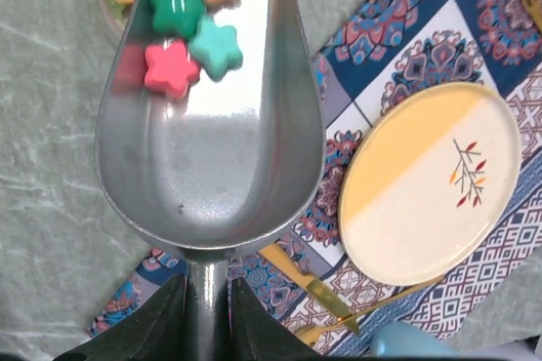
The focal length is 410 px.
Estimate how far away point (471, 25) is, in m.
0.348
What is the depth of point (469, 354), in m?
0.550
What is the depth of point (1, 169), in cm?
29.3
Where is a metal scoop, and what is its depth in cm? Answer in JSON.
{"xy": [210, 172], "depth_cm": 15.7}
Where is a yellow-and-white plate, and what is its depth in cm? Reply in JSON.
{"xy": [429, 186], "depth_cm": 39.6}
